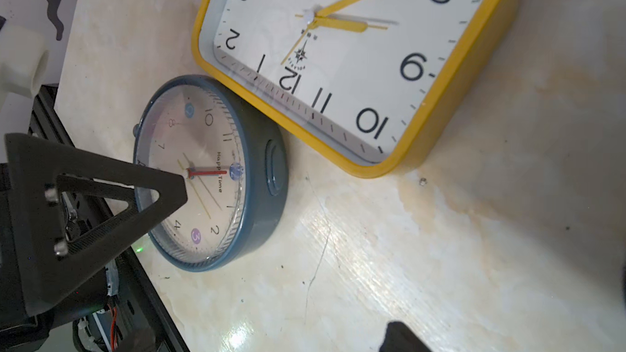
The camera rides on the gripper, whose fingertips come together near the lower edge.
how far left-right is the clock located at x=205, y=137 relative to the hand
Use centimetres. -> Left 4.4 cm.
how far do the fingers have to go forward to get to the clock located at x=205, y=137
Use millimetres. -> Approximately 127 mm.
